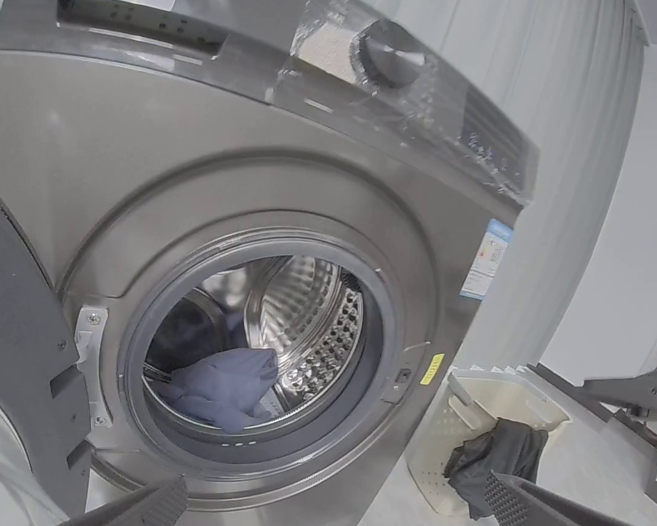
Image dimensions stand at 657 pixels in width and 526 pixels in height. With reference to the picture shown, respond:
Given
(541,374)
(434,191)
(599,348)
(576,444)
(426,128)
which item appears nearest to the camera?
(426,128)

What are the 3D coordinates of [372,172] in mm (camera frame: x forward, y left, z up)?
(291, -40, 84)

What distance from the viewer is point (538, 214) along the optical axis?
1454 mm

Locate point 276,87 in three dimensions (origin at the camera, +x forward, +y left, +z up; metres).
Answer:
(0.228, 0.038, 0.133)

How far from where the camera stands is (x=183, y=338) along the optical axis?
604 millimetres

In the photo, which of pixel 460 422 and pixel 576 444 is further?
pixel 576 444

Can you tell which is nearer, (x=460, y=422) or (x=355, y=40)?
(x=355, y=40)

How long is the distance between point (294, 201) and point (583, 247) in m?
2.314

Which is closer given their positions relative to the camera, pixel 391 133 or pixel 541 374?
pixel 391 133

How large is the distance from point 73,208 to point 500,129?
433 millimetres

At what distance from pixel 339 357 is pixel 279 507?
0.858 feet

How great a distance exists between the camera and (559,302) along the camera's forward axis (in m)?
1.913

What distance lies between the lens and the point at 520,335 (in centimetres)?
182.5

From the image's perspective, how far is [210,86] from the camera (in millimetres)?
209

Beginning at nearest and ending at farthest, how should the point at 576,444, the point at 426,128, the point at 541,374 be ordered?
1. the point at 426,128
2. the point at 576,444
3. the point at 541,374

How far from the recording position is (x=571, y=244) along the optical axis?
5.593 feet

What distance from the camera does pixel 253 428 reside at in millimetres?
417

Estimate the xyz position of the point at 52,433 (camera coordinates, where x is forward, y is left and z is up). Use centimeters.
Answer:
(15.8, 19.8, -11.1)

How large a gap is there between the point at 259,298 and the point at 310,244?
334mm

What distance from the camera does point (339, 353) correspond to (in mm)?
483

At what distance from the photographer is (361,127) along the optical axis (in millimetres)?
269

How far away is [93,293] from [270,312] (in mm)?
401

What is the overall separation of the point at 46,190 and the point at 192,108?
11.8cm
